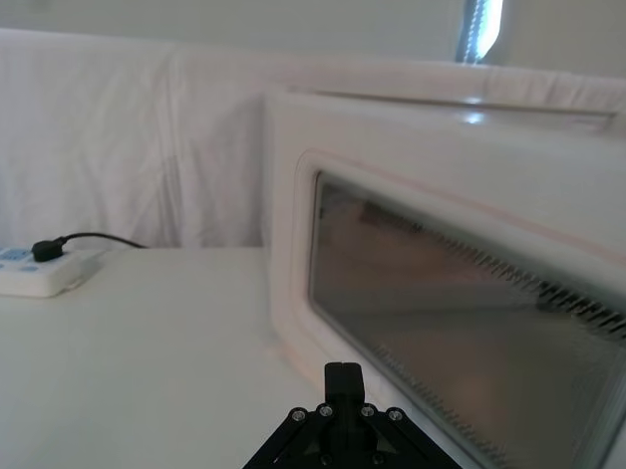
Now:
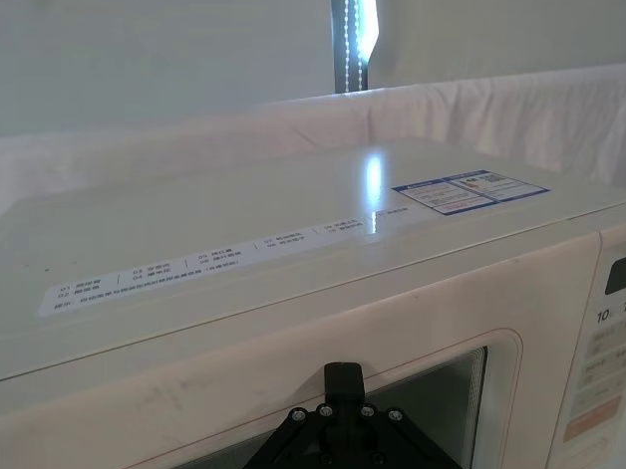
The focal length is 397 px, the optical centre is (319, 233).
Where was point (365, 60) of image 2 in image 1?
[481, 54]
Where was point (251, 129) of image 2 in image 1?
[404, 73]
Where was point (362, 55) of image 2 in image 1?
[479, 50]
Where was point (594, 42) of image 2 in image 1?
out of view
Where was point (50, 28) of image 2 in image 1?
out of view
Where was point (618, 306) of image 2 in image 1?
out of view
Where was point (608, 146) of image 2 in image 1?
out of view
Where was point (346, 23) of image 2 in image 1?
[473, 23]
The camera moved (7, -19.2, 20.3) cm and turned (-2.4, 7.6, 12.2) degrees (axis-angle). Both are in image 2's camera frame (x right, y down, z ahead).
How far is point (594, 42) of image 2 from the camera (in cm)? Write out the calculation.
Same point in image 1: out of view, so can't triangulate
Estimated depth ≈ 89.0 cm
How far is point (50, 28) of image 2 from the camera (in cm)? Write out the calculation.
Same point in image 1: out of view, so can't triangulate
Estimated depth ≈ 53.3 cm
